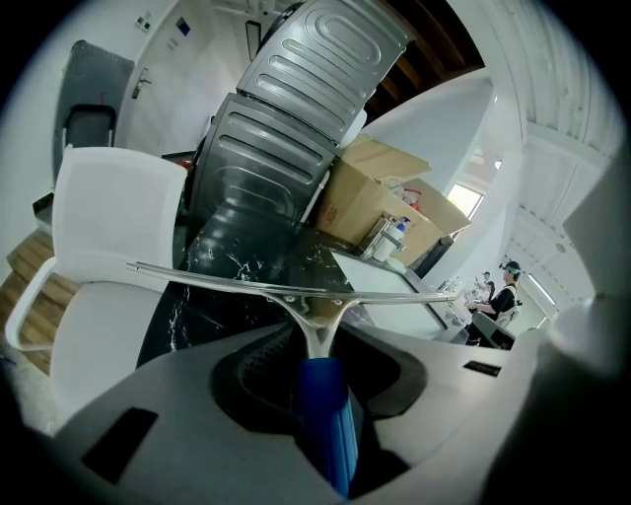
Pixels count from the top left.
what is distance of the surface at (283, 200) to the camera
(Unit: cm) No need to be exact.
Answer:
Around 67 centimeters
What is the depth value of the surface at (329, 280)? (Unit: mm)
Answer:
Around 276 millimeters
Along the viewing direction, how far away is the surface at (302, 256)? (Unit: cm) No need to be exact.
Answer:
Around 30 centimeters
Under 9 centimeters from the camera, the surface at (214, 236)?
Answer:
No
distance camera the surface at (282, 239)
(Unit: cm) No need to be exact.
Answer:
Around 32 centimeters
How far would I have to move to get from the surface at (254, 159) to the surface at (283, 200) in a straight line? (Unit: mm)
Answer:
Around 221 millimeters
